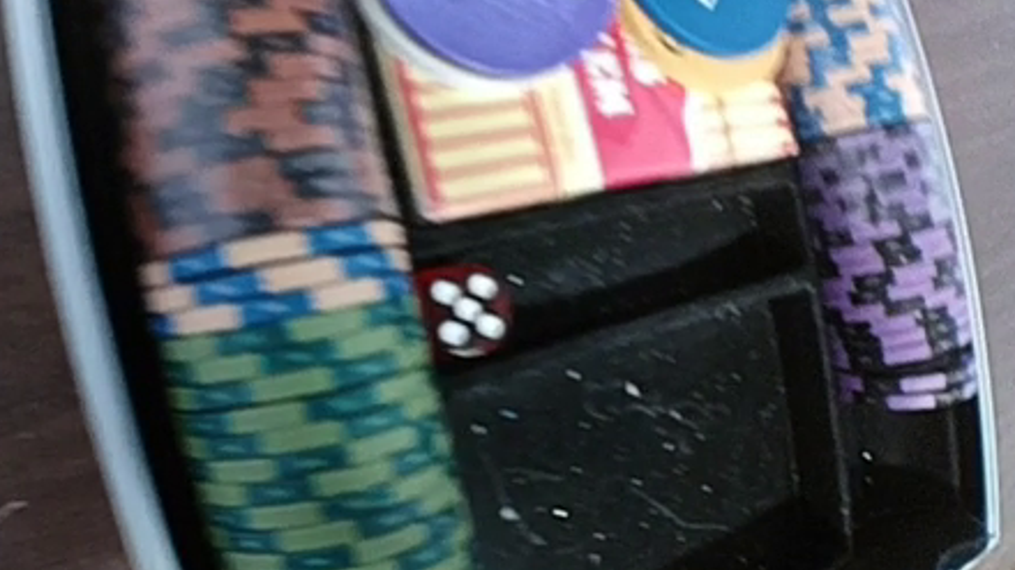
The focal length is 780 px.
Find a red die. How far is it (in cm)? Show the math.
Pixel: (467, 310)
Edge pixels: (458, 267), (480, 356)
Apparent span = sqrt((480 - 458)^2 + (356 - 267)^2) = 92 px
Physical span ≈ 1.6 cm
Distance from the camera = focal length * physical span / apparent span = 780 * 1.6 / 92 = 13.6 cm
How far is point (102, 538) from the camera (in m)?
0.129
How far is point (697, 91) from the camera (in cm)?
14.4
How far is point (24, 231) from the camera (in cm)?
12.7
